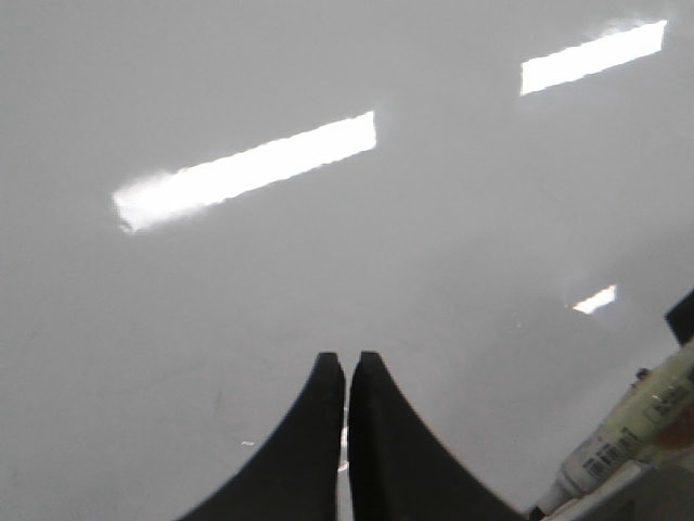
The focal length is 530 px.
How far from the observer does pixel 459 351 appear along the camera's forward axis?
342mm

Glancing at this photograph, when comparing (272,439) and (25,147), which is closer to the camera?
(272,439)

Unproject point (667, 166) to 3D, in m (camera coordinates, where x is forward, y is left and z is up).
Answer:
(0.460, -0.272, 0.061)

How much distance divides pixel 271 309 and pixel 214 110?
0.475 feet

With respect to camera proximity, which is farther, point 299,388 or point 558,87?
point 558,87

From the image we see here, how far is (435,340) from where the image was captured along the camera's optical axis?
0.341 metres

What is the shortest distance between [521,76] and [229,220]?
0.282m

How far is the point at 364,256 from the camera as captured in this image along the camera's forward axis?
1.152 ft

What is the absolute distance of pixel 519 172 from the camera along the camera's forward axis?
1.360 feet

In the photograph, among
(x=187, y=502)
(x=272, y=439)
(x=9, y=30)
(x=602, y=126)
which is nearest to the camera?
(x=272, y=439)

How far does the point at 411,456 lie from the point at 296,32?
0.389 metres

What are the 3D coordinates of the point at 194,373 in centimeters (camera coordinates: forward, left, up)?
(29.5, 8.4, -7.4)

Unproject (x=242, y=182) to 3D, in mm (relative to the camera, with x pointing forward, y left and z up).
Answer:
(349, 69, 36)

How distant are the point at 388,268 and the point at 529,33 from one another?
0.277 meters

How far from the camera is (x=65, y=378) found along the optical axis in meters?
0.279

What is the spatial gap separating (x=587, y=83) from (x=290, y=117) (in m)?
0.274

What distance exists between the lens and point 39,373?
276 mm

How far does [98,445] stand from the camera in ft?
0.889

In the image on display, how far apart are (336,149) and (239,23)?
123 mm

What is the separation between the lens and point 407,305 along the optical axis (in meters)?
0.345

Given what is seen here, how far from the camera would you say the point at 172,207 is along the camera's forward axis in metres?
0.330

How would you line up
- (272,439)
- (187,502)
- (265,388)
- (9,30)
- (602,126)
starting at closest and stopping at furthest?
(272,439)
(187,502)
(265,388)
(9,30)
(602,126)

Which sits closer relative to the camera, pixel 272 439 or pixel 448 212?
pixel 272 439
